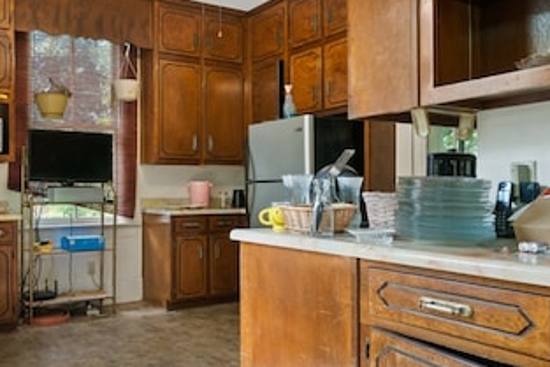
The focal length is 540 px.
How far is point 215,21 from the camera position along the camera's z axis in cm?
549

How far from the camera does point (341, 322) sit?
177 centimetres

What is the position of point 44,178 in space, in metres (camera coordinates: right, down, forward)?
(-2.00, -0.05, 4.42)

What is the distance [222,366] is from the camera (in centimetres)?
341

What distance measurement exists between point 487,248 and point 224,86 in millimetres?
4255

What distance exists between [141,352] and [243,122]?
2.82 metres

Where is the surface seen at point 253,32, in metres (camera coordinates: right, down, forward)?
(-0.25, -1.58, 5.65)

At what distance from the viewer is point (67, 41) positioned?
15.7 ft

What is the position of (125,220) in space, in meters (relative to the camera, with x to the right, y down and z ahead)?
(-1.51, 0.37, 5.22)

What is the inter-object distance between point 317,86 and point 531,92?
3.24 m

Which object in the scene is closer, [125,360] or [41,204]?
[125,360]

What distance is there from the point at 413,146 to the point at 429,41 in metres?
1.22

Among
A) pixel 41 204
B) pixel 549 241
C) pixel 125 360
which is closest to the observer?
pixel 549 241

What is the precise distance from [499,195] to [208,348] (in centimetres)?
244

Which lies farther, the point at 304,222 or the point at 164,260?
the point at 164,260

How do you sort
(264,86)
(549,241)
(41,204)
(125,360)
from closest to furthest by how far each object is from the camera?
(549,241) < (125,360) < (41,204) < (264,86)

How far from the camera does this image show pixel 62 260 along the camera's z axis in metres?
4.77

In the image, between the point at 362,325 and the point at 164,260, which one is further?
the point at 164,260

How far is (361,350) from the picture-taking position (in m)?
1.71

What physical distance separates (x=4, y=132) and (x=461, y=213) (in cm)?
364

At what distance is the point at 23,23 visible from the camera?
4.31 m

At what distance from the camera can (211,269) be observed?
515 cm

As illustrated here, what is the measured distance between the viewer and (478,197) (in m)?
1.77
